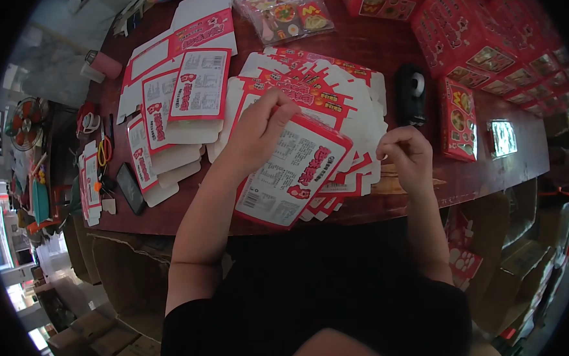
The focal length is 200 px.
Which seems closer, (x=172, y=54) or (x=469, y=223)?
(x=172, y=54)

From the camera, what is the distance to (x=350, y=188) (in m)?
0.377

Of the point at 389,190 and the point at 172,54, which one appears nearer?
the point at 389,190

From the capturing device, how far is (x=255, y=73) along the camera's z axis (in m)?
0.372

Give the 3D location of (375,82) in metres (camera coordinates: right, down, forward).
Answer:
(0.215, -0.229, 0.400)

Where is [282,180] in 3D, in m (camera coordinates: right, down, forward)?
(-0.004, 0.004, 0.299)

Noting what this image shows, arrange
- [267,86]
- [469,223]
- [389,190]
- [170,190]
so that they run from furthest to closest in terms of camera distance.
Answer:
1. [469,223]
2. [170,190]
3. [389,190]
4. [267,86]

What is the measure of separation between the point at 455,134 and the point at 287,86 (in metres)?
0.409

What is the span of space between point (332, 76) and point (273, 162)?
0.688 feet

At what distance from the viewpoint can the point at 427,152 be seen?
209 mm

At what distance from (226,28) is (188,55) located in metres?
0.160

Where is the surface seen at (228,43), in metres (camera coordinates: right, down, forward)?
(-0.151, -0.355, 0.425)

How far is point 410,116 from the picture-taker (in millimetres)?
357

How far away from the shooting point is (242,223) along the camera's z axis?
43.7 centimetres

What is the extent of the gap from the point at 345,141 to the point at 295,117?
7.9cm

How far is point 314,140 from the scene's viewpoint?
25.9 cm

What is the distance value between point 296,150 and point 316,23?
40.3 centimetres

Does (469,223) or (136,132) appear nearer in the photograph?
(136,132)

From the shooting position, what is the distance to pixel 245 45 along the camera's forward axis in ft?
1.456

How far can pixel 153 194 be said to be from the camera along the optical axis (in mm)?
441

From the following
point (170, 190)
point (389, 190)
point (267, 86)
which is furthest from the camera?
point (170, 190)

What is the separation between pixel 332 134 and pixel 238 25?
1.566 ft

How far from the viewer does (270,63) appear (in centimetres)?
42.8
